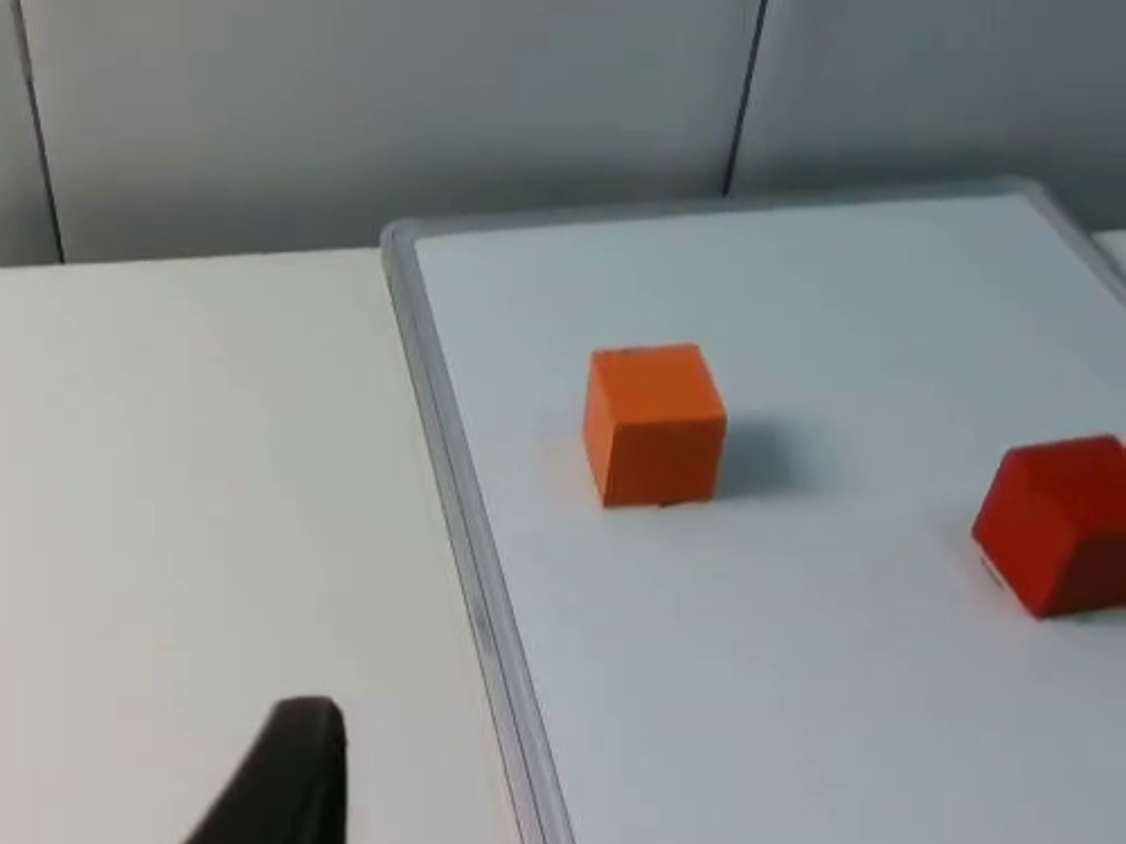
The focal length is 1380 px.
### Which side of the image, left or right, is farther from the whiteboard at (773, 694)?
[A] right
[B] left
B

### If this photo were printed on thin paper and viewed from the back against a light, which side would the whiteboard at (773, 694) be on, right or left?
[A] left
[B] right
A

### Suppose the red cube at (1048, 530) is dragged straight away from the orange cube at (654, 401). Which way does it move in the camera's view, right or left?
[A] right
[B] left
A

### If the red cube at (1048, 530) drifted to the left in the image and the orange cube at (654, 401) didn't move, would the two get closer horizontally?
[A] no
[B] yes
B

